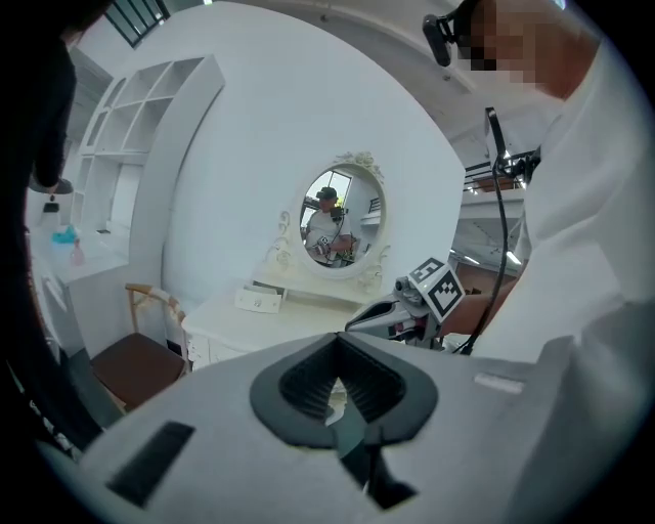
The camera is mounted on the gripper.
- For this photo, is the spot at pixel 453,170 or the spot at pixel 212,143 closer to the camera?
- The spot at pixel 212,143
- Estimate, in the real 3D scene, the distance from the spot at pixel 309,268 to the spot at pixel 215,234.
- Approx. 22.7 inches
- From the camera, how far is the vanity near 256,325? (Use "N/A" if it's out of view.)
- Approx. 19.4 inches
